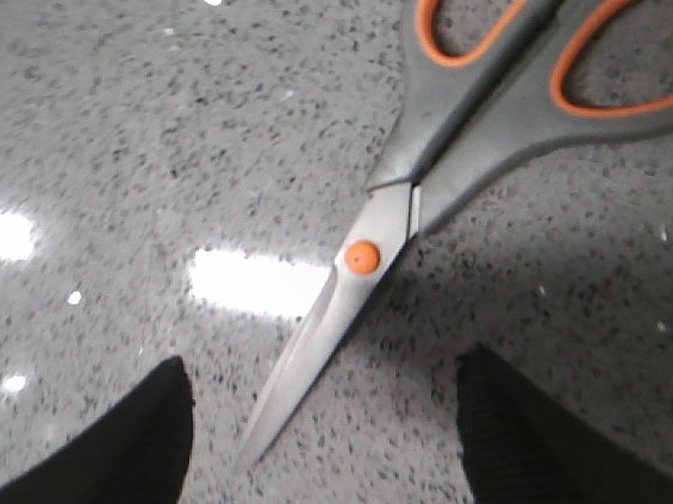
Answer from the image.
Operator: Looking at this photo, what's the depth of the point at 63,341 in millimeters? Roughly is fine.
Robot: Roughly 207 mm.
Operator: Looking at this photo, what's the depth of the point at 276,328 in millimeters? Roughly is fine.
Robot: Roughly 182 mm.
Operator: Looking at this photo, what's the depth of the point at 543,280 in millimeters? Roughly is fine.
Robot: Roughly 157 mm.
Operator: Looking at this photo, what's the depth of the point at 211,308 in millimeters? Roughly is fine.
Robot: Roughly 188 mm.
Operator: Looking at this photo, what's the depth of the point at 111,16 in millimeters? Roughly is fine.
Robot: Roughly 195 mm.
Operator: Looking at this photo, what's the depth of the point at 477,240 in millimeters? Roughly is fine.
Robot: Roughly 162 mm.
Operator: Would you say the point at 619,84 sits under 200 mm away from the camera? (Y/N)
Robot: Y.
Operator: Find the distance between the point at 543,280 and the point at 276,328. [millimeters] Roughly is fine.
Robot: Just about 79 mm.
